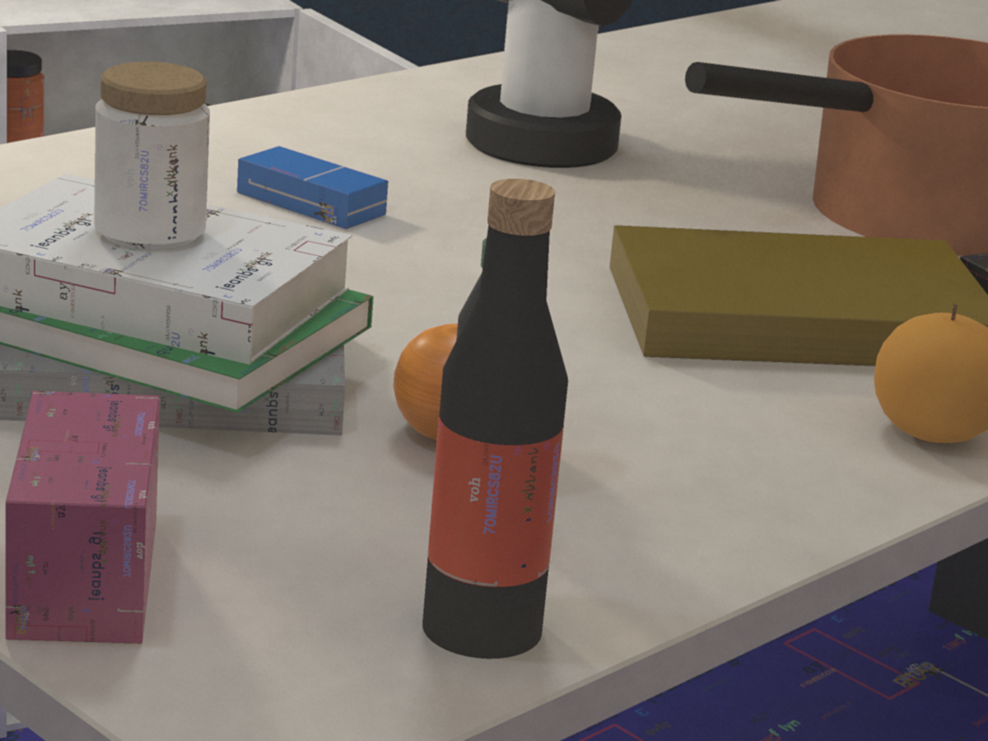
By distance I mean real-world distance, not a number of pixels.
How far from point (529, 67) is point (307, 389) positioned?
0.572m

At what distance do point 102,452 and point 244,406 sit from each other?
17.4 centimetres

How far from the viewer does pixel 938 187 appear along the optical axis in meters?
1.710

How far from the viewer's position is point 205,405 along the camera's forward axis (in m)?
1.339

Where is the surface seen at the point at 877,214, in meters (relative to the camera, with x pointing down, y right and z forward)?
(-0.117, 0.287, 1.740)

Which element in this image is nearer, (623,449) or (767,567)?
(767,567)

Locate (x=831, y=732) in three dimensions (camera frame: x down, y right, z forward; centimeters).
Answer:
(43.8, 40.8, 281.7)

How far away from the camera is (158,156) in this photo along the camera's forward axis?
1.329 m

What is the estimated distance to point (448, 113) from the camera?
1953mm

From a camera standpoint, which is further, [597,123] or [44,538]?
[597,123]

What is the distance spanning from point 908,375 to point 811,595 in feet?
0.638

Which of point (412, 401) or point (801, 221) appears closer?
point (412, 401)

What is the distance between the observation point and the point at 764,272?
1568 mm

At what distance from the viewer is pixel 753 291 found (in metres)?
1.533

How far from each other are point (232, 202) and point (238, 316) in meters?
0.421

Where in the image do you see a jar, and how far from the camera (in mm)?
(151, 156), 1329 mm

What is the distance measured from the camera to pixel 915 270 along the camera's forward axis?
159.6cm

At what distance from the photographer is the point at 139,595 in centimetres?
110.7
